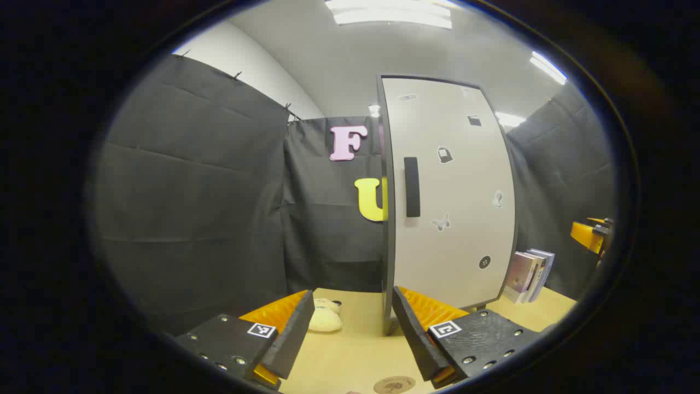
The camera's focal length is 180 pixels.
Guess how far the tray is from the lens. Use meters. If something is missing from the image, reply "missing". missing
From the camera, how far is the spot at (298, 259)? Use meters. roughly 1.017 metres
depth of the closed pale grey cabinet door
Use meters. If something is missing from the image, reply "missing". roughly 0.375 metres
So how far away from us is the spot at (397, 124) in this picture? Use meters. roughly 0.424 metres
